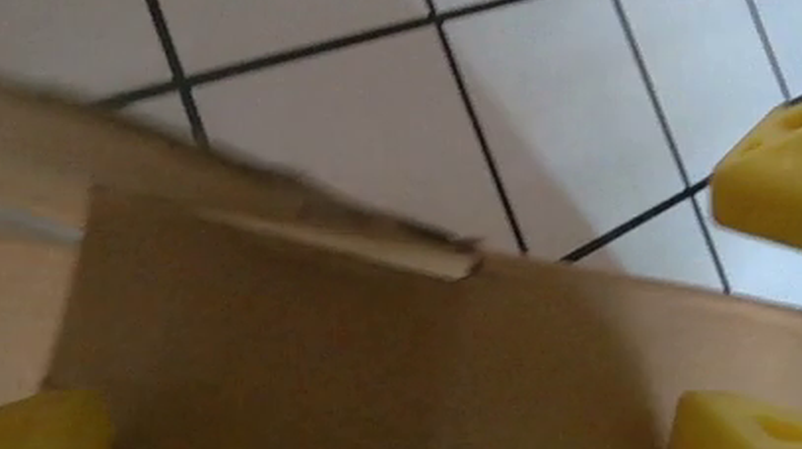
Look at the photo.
Question: Determine the lateral and vertical displacement of the end effector required to align it with the cardboard at pixel (x=375, y=414) in the gripper's own frame.
Answer: left by 0.1 cm and up by 0.7 cm

Question: How far back from the lens is the cardboard at pixel (x=375, y=414)?
Answer: around 8.6 cm

